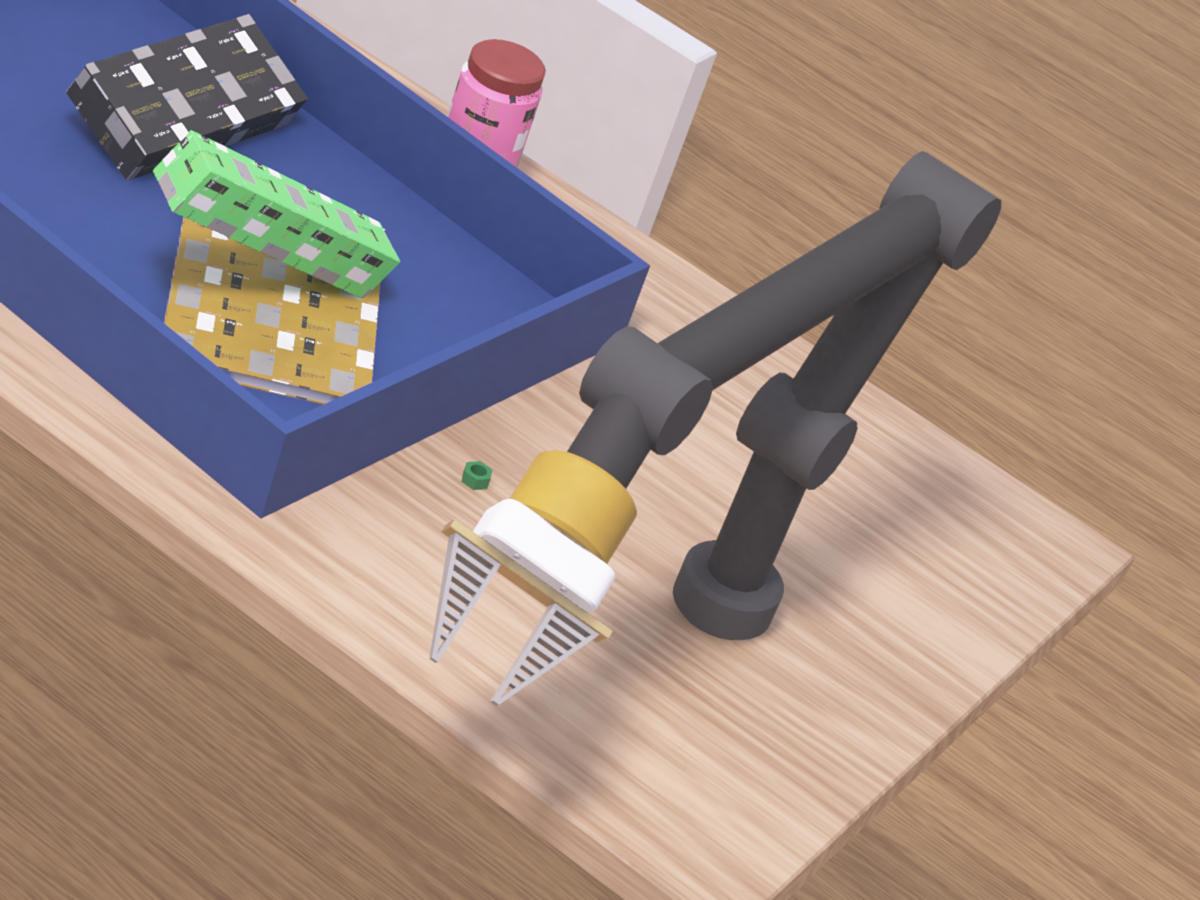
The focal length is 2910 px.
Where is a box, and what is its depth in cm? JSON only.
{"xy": [275, 215], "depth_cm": 206.6}
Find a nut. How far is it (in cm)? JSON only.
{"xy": [476, 475], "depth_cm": 205.2}
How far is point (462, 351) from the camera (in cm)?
204.9
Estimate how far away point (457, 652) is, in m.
1.917
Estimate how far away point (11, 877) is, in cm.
273.4
